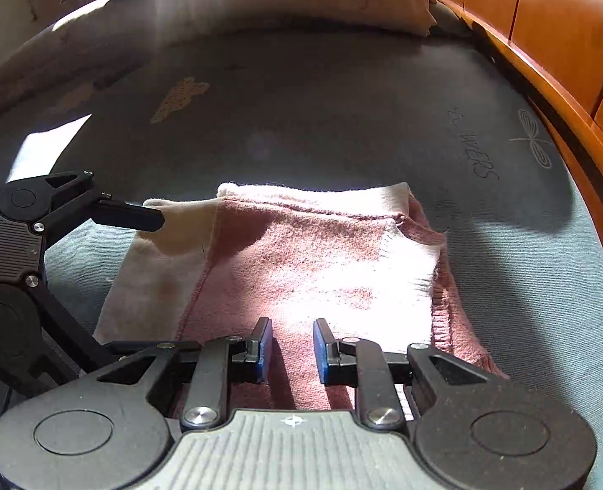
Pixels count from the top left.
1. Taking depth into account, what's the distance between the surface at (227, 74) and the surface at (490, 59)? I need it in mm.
454 millimeters.
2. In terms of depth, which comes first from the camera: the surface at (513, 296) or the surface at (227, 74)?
The surface at (513, 296).
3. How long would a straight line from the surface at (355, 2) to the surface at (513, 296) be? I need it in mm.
582 millimeters.
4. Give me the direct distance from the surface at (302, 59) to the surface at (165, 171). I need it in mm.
284 millimeters.
